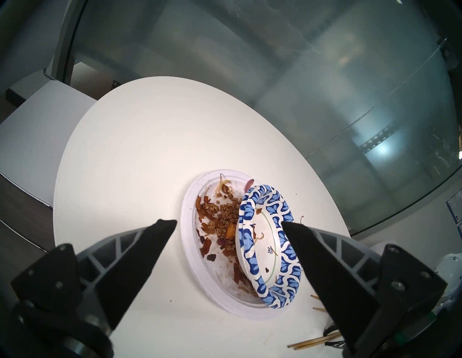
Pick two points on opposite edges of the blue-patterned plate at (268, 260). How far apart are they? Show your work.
Real span ≈ 16.5 cm
Edges: (256, 185), (277, 308)
Span in pixels = √((277 - 256)² + (308 - 185)²) = 125 px
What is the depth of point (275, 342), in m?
0.222
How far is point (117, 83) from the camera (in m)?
0.802
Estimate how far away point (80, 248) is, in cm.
15.3
